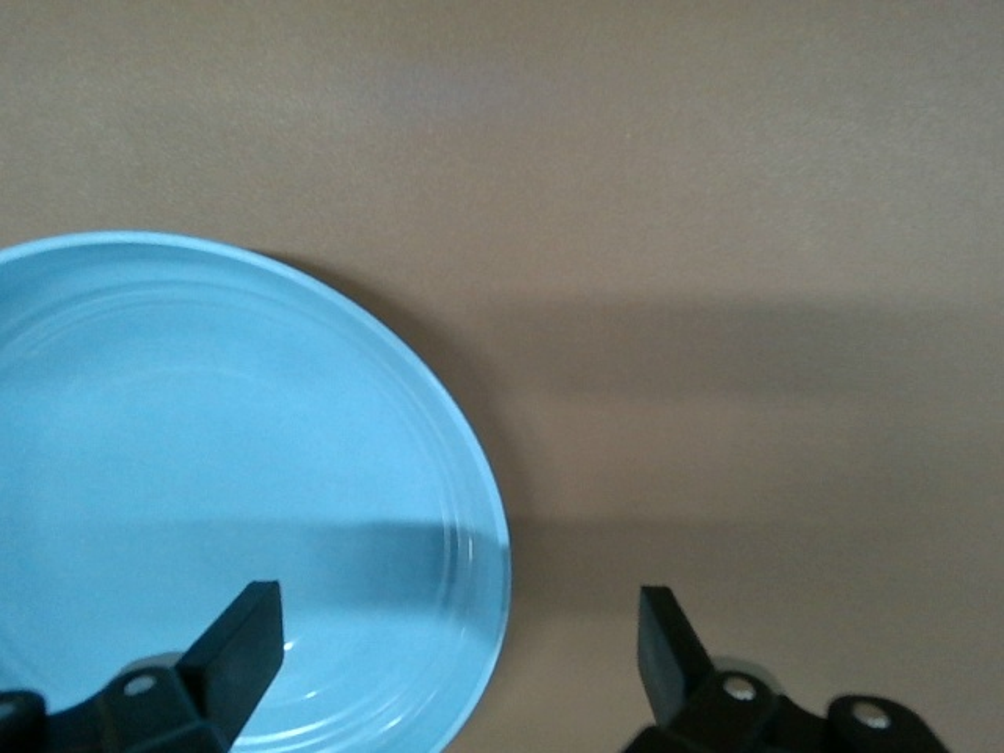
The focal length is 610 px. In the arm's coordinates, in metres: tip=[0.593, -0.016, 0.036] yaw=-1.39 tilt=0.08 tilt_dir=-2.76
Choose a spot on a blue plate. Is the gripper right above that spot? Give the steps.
Blue plate: pixel (206, 472)
Going straight down, the gripper lands at: (469, 554)
Offset right in the picture ≈ -0.083 m
Offset up in the picture ≈ 0.025 m
Picture right, in the arm's axes = (cos(yaw), sin(yaw)) = (cos(-1.39), sin(-1.39)) = (0.180, -0.984)
Picture up, in the arm's axes = (-sin(yaw), cos(yaw)) = (0.984, 0.180)
Move = offset right * picture right + offset up * picture up = -0.083 * (0.180, -0.984) + 0.025 * (0.984, 0.180) = (0.010, 0.086) m
Goal = tip + move = (0.593, -0.016) + (0.010, 0.086) = (0.603, 0.070) m
Distance to move = sqrt(0.010^2 + 0.086^2) = 0.087 m
Lined up (within 0.02 m)? 0.087 >= 0.02, so no
